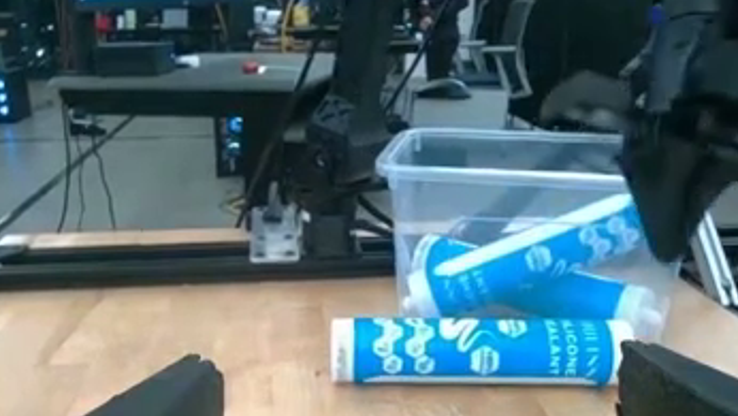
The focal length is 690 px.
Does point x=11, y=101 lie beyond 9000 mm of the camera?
No
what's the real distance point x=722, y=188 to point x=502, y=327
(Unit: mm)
Approx. 168 mm
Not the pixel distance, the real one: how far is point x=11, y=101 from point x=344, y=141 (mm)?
Approx. 5074 mm
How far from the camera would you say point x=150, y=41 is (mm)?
Approx. 1278 mm
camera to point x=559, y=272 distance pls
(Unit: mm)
Approx. 517 mm
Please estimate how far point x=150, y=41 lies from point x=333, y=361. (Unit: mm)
Approx. 966 mm
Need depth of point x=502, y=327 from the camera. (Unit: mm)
Approx. 493 mm
